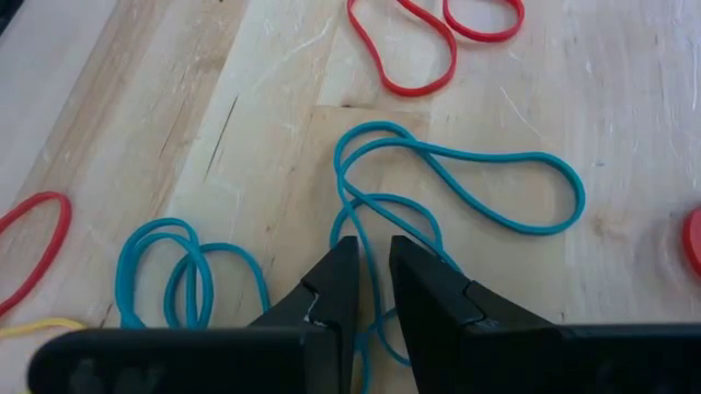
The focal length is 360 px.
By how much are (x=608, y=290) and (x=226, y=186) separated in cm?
12.4

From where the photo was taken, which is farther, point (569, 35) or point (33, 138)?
point (33, 138)

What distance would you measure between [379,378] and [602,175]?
9.0cm

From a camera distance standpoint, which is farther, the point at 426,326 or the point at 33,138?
the point at 33,138

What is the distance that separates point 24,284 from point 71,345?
0.131 meters

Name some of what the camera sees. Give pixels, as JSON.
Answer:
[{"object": "blue rubber band", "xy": [375, 279]}]

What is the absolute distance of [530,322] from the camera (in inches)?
2.42

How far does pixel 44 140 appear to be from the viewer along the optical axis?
15.3cm

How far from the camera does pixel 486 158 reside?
115 mm

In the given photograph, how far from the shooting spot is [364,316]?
10.6 centimetres

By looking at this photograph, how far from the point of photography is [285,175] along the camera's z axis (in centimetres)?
12.7

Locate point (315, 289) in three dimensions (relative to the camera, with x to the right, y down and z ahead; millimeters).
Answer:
(-7, 19, 71)

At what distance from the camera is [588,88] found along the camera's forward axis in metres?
0.119

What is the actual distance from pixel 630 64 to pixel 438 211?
83 millimetres

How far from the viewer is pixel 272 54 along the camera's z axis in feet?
0.485

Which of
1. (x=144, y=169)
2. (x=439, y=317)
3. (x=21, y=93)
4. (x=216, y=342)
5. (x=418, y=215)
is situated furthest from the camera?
(x=21, y=93)

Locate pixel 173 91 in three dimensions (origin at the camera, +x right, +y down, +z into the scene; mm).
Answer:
(-74, -44, 150)

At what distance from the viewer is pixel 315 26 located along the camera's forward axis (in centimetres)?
14.9
